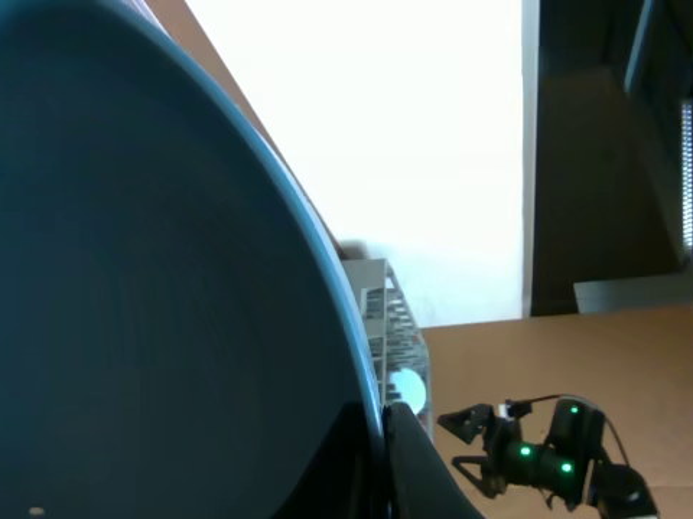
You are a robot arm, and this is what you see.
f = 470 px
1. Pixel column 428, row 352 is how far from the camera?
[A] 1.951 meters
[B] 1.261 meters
B
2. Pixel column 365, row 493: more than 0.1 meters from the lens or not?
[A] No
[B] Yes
A
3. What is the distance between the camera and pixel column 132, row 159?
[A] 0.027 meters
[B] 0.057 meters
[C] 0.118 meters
C
